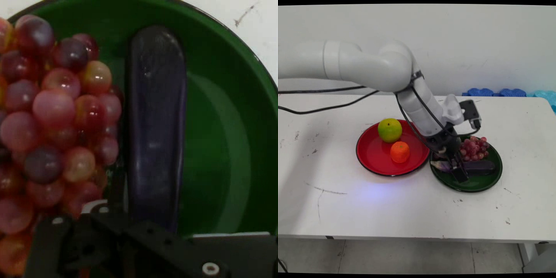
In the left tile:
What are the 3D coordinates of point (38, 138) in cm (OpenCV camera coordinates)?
(-5.1, 0.0, 17.9)

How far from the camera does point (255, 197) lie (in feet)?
0.755

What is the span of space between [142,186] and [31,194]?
0.201 feet

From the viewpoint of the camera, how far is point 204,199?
23.7cm

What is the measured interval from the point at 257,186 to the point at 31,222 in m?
0.142

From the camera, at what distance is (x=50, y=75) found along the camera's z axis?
18.7 cm

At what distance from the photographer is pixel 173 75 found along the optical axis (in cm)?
21.2

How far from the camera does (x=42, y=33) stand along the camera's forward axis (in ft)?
0.629

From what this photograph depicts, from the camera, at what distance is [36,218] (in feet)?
0.616

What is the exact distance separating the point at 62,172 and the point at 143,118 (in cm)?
5.7

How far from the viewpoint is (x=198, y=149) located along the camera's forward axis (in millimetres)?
240

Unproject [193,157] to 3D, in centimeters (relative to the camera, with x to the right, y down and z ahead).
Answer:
(3.8, 1.3, 23.9)

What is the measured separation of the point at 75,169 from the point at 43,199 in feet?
0.072

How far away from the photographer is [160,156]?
20.6 centimetres

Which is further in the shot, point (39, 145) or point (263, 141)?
point (263, 141)

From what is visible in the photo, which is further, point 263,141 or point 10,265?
point 263,141

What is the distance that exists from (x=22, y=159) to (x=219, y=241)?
113 millimetres

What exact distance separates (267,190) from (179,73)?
0.307ft

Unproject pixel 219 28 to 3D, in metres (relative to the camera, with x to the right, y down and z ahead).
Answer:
(0.051, -0.070, 0.221)

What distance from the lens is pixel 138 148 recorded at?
0.205 m
